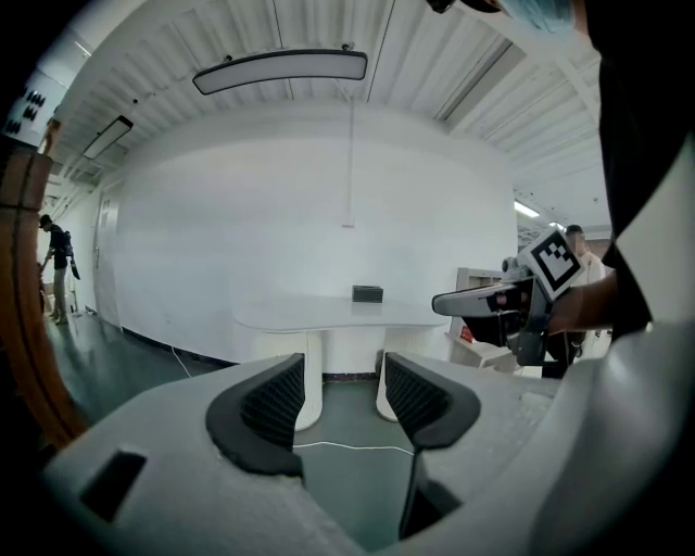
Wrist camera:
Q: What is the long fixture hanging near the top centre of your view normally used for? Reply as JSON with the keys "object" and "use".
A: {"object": "ceiling light", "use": "lighting the room"}
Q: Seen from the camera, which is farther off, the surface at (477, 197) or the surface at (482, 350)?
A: the surface at (477, 197)
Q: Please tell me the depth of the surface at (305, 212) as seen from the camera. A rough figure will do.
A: 47 inches
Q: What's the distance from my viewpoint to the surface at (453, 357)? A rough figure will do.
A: 52 inches
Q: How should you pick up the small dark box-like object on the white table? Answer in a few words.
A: Grip it gently by opposite sides.
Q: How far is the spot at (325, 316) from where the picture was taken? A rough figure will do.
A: 31 inches
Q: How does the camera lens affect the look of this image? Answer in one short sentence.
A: The wide-angle lens bends straight lines into curves and leaves the corners dark.
